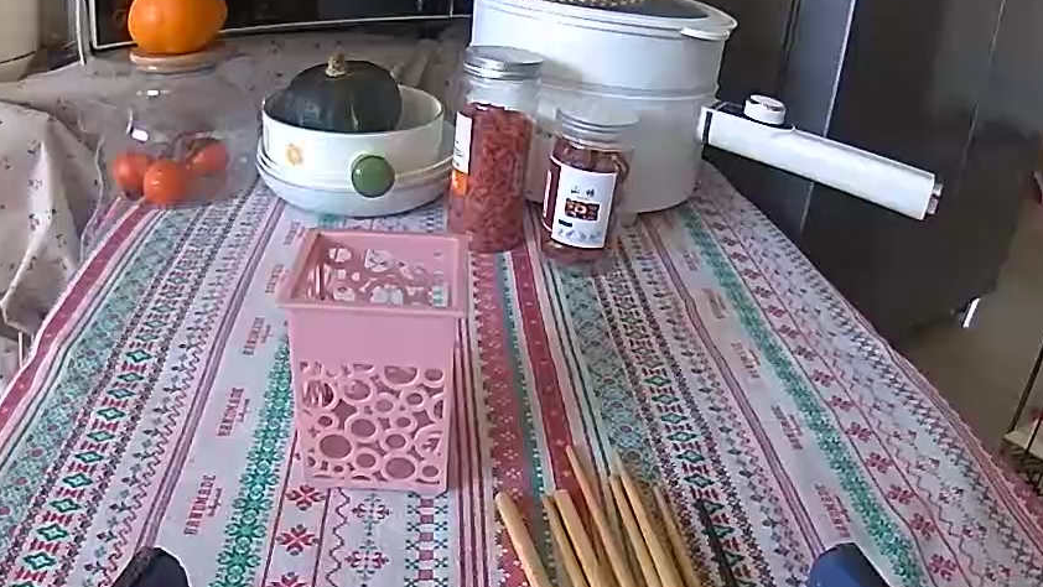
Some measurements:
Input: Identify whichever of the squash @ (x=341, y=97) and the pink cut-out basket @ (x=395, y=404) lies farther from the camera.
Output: The squash.
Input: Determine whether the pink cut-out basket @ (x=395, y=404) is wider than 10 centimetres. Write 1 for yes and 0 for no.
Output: 0
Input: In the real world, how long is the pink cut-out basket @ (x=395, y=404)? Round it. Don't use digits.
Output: Twelve centimetres.
